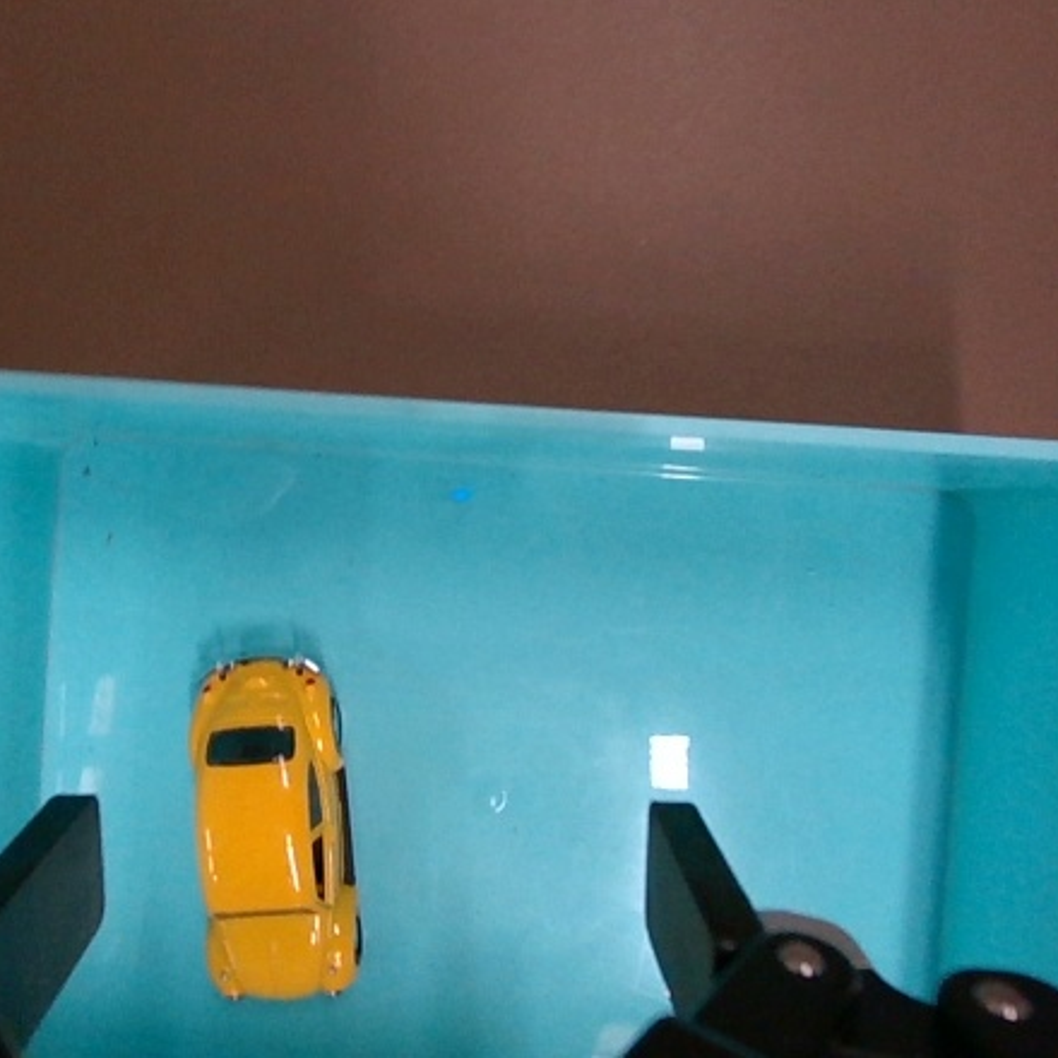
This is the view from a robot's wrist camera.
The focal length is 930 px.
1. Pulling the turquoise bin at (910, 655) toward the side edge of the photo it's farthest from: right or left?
Left.
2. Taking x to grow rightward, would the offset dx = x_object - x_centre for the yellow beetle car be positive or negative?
Negative.
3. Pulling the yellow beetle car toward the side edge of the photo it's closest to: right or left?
Left.
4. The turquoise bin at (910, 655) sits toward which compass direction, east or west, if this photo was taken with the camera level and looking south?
West.
